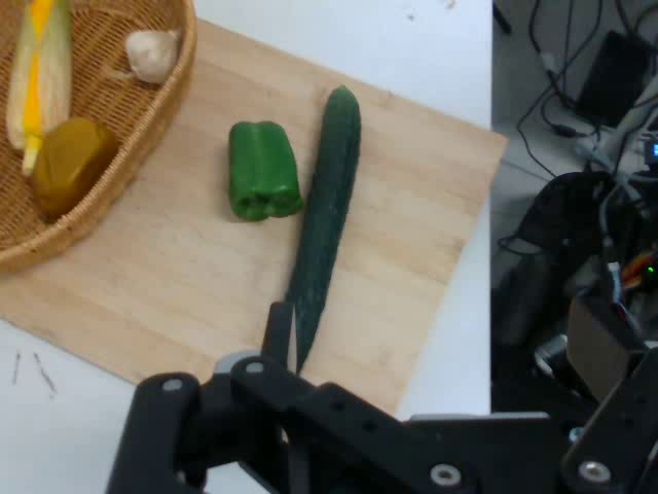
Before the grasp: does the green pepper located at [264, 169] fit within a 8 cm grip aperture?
Yes.
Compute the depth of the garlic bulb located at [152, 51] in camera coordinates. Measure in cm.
58.4
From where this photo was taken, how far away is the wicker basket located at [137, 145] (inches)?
20.9
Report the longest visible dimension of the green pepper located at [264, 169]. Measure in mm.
85
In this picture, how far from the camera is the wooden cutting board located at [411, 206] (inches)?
23.2
